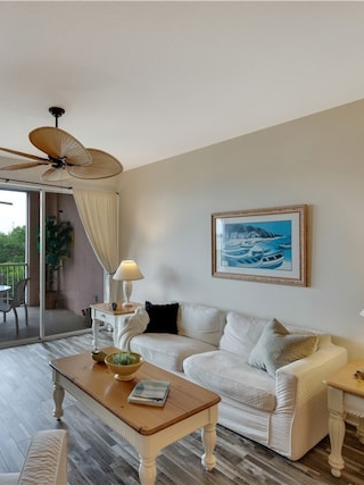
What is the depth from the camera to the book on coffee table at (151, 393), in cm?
201.2
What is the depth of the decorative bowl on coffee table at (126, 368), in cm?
220.5
